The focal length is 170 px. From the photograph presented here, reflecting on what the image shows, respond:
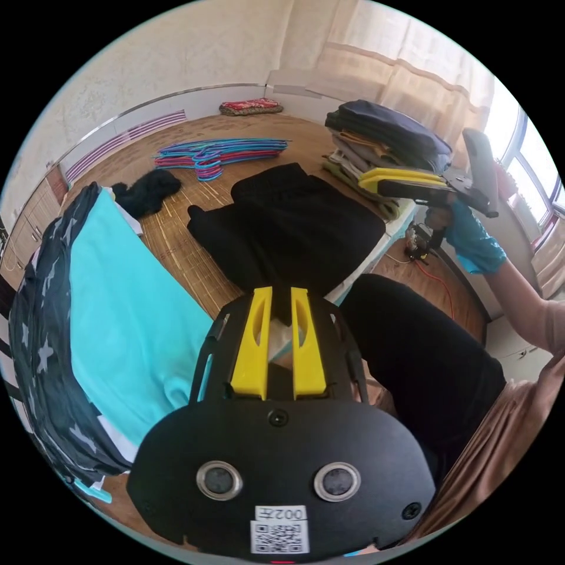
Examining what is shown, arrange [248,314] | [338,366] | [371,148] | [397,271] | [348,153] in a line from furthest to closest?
[397,271] → [348,153] → [371,148] → [248,314] → [338,366]

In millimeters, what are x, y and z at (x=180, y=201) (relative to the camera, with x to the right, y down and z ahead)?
(-258, -212, 331)

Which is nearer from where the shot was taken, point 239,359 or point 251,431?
point 251,431

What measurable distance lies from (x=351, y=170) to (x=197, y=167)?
0.452 metres

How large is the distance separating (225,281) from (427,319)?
0.345 metres

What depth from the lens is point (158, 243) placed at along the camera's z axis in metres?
0.265

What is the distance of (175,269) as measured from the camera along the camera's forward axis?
242 millimetres

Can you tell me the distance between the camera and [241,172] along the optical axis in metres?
0.421

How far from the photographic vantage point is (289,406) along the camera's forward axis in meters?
0.049

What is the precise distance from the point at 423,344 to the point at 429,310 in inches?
2.58

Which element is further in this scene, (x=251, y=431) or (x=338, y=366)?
(x=338, y=366)

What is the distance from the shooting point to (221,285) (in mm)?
238

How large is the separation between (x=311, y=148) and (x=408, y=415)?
100.3cm

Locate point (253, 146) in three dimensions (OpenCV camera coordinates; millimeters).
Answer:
(-102, -455, 419)

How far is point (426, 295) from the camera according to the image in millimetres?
1018

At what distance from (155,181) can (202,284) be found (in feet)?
1.062

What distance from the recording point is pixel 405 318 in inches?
9.81

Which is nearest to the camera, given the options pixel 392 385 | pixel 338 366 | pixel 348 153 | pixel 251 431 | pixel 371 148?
pixel 251 431

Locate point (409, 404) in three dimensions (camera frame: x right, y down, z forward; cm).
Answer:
(23.1, 21.6, 21.0)

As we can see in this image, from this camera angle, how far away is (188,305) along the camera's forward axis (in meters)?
0.208

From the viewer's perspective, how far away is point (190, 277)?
0.239 m

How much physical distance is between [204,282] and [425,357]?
0.378 meters

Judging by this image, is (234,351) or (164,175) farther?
(164,175)
